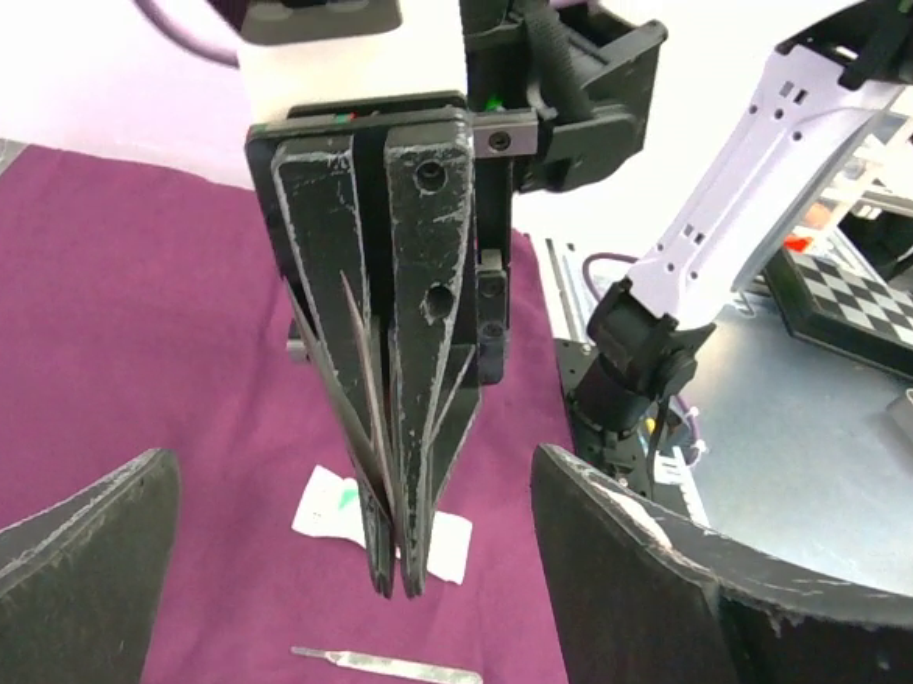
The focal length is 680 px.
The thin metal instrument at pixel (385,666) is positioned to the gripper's right.
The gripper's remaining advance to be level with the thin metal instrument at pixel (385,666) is 0.048m.
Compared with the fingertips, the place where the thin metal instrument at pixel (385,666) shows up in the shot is lower.
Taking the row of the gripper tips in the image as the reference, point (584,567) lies below it.
